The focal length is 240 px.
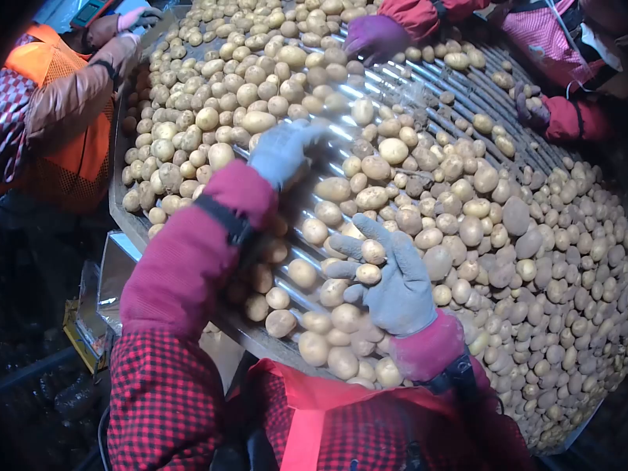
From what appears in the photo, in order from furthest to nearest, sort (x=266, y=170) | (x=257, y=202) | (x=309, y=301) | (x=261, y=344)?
(x=309, y=301) > (x=261, y=344) > (x=266, y=170) > (x=257, y=202)

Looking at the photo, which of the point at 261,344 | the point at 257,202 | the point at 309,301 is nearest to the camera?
the point at 257,202

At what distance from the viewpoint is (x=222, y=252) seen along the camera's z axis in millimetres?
255

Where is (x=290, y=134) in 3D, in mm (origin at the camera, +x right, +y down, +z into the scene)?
(-33, -134, 300)

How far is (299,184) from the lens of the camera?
401 mm

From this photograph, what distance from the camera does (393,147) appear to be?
36.2cm

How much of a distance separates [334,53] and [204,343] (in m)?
0.77

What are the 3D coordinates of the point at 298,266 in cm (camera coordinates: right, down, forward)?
(-2.3, 4.7, 35.9)

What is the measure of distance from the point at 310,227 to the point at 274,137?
144 mm

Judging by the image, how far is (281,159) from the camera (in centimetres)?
30.1

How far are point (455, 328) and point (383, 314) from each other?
94 millimetres

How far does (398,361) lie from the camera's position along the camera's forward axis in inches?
10.57

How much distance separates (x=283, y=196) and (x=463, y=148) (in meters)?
0.34

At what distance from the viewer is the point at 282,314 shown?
361mm

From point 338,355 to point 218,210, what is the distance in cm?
27.4

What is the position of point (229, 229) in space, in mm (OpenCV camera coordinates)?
(-96, -7, 264)

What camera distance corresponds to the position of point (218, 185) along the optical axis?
0.26 metres

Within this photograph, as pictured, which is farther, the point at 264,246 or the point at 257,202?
the point at 264,246

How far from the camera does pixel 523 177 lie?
14.08 inches

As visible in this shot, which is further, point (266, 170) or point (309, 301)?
point (309, 301)

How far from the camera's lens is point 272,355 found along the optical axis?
1.125 feet

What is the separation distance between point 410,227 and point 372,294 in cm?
11.8

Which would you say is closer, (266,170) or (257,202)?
(257,202)
